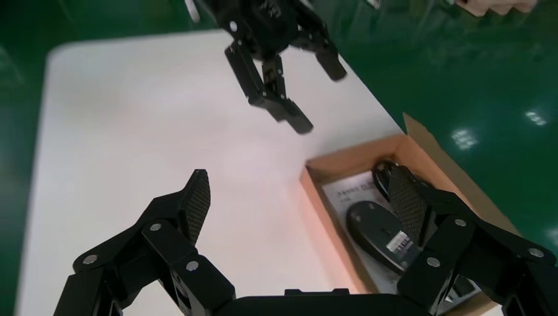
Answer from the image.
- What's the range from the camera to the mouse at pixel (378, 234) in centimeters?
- about 37.7cm
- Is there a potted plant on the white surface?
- No, there is no potted plant on the white surface.
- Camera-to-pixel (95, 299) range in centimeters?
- about 7.4cm
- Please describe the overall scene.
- A black gripper is seen in the foreground above a white surface, with another dark robotic gripper near the top of the view. An open cardboard box holding a black computer mouse sits toward the right. A glossy green floor is visible around the white surface.
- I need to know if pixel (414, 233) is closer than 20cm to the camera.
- yes
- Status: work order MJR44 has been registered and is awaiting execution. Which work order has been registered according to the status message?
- The registered work order is MJR44.
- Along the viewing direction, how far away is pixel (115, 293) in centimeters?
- about 8.7cm
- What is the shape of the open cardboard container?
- The open cardboard container is rectangular.
